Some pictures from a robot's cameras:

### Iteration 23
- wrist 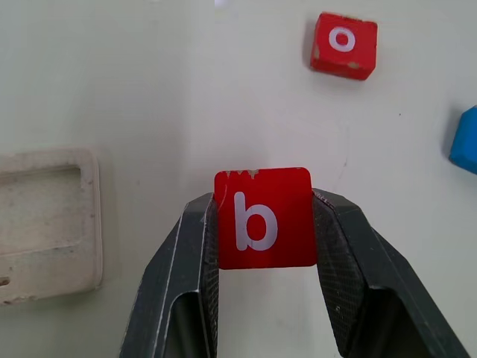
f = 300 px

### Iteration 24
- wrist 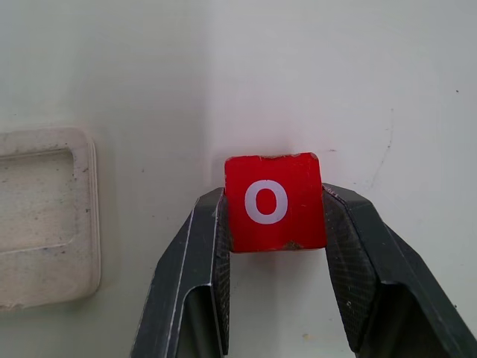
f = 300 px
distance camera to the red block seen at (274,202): 10 centimeters
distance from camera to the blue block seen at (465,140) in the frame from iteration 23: 13 centimeters
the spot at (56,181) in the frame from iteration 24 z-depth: 10 centimeters
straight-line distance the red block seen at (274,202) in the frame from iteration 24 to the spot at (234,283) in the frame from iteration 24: 3 centimeters
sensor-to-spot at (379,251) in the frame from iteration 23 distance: 6 centimeters
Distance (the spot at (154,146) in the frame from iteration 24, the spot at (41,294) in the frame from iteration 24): 6 centimeters
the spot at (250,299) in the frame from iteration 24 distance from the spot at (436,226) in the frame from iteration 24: 7 centimeters
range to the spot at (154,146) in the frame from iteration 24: 10 centimeters
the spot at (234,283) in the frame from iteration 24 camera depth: 9 centimeters
